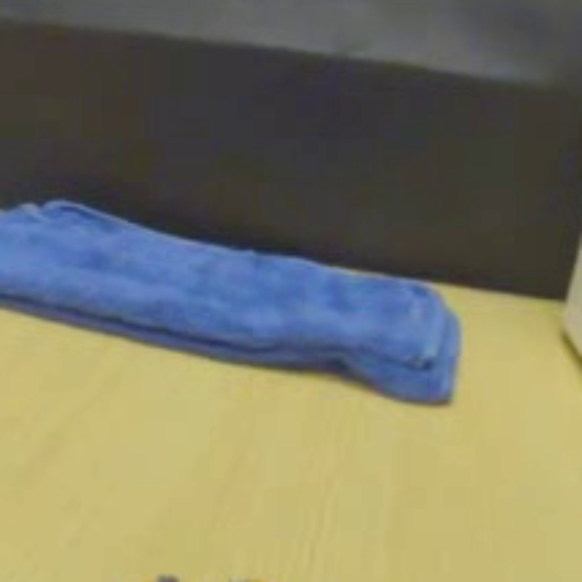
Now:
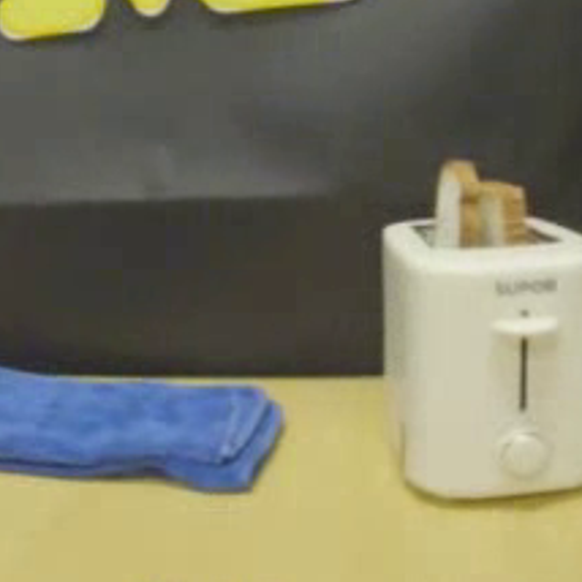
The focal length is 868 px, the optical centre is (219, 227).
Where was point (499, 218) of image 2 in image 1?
out of view
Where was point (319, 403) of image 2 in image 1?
[493, 319]
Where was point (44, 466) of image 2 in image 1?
[198, 343]
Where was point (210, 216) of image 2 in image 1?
[401, 91]
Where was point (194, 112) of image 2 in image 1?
out of view
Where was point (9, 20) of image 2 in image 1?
out of view
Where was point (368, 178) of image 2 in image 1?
out of view
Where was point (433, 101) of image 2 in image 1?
out of view
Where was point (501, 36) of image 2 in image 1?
out of view
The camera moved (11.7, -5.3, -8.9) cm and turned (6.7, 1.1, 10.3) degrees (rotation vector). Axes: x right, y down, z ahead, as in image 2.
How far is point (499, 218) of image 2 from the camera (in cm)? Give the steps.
Same point in image 1: out of view, so can't triangulate
Depth by eye ≈ 54.2 cm
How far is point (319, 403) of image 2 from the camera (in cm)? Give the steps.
Same point in image 1: (493, 319)
Lens distortion: too large to triangulate
Depth by eye ≈ 69.1 cm
